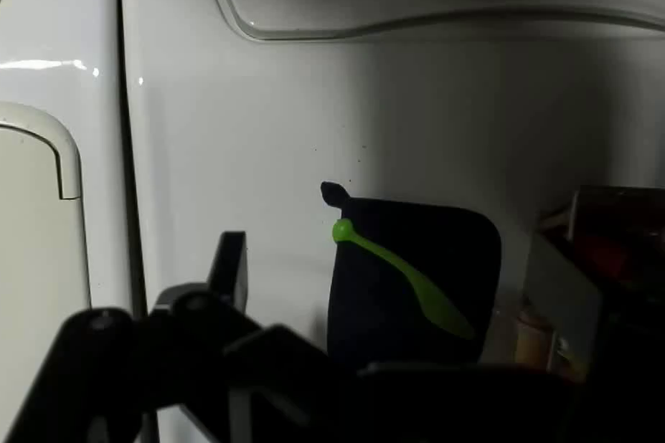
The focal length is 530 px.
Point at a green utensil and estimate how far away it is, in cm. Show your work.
Pixel: (409, 274)
Edges: (336, 221), (474, 338)
Size in the image = sqrt((474 - 336)^2 + (338 - 221)^2) = 181 px
True size: about 15.6 cm
Distance from the camera = focal length * true size / size in the image = 530 * 15.6 / 181 = 45.7 cm
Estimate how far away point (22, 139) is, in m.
0.366
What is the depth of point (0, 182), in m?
0.368
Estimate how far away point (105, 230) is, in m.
0.391
